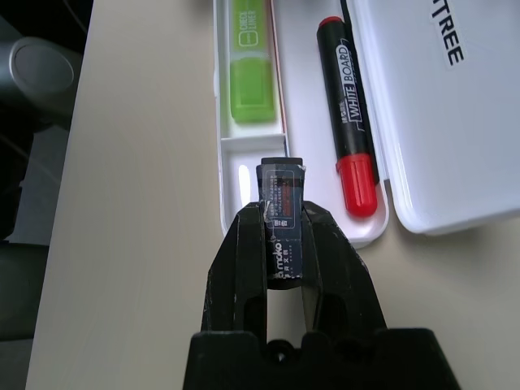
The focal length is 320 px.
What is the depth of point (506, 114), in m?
0.108
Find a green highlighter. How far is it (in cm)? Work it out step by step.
Location: (252, 93)
Opposite edges: (230, 62), (269, 59)
Apparent size = √((269 − 230)² + (62 − 59)²) = 39 px
Physical size ≈ 2.3 cm
Depth = focal length × physical size / apparent size = 320 × 2.3 / 39 = 18.9 cm
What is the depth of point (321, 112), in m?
0.189
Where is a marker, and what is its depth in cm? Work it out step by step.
Location: (340, 68)
Opposite edges: (331, 119), (363, 114)
Apparent size = √((363 − 331)² + (119 − 114)²) = 32 px
Physical size ≈ 1.7 cm
Depth = focal length × physical size / apparent size = 320 × 1.7 / 32 = 17.0 cm
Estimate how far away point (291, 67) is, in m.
0.199
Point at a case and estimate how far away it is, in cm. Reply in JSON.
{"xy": [443, 115], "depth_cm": 13.4}
